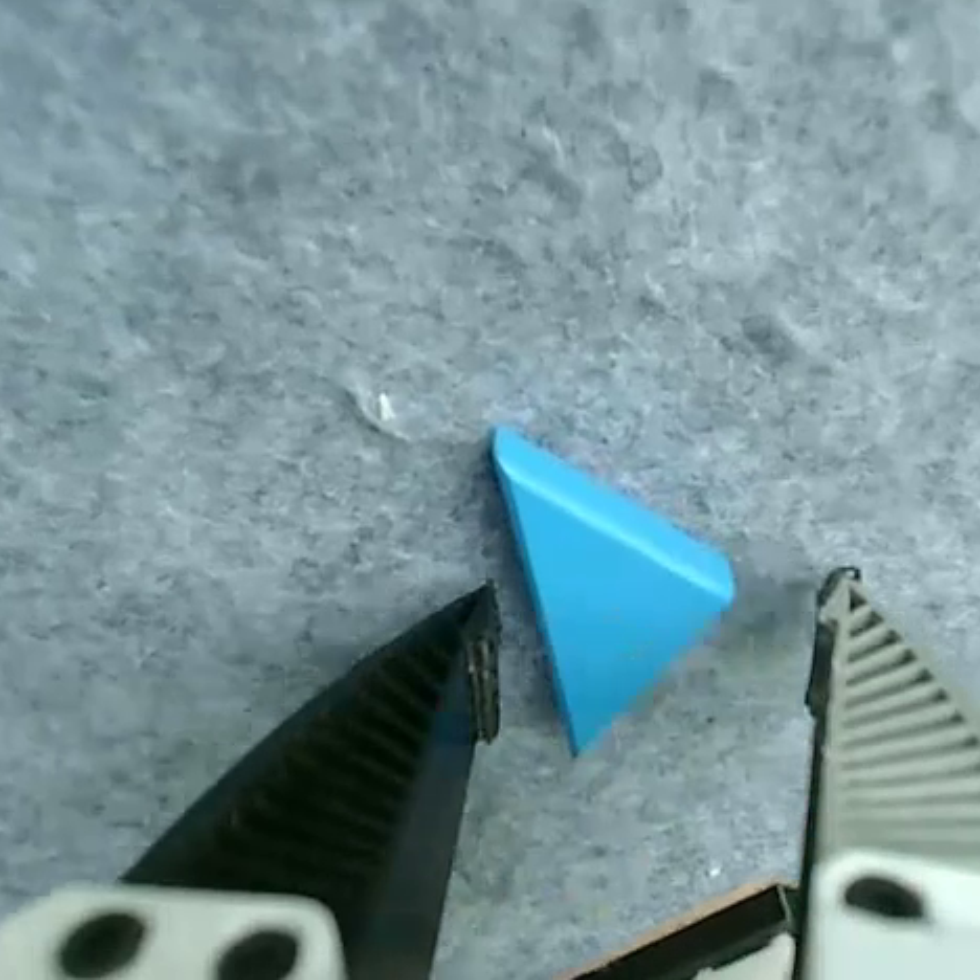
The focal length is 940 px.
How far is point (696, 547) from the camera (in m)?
0.119
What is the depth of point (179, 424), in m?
0.110
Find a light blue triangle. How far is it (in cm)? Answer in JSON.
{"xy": [604, 585], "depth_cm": 11.4}
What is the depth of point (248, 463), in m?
0.114
